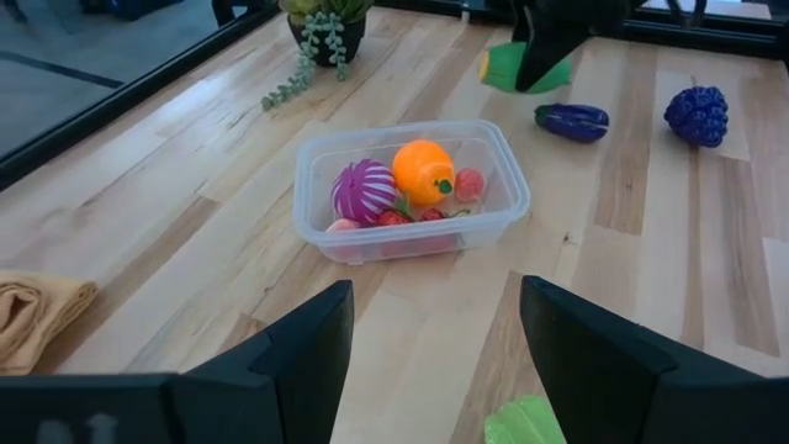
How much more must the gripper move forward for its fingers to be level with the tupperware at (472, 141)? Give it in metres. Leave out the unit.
0.265
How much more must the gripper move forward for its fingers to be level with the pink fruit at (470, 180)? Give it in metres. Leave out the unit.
0.251
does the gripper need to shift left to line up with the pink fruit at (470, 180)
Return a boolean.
False
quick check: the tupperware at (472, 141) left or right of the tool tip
right
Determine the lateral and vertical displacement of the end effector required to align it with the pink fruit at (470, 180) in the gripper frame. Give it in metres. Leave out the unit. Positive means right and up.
0.053, -0.028
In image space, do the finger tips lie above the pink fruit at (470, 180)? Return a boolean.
False
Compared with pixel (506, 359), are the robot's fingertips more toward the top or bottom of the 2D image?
Top
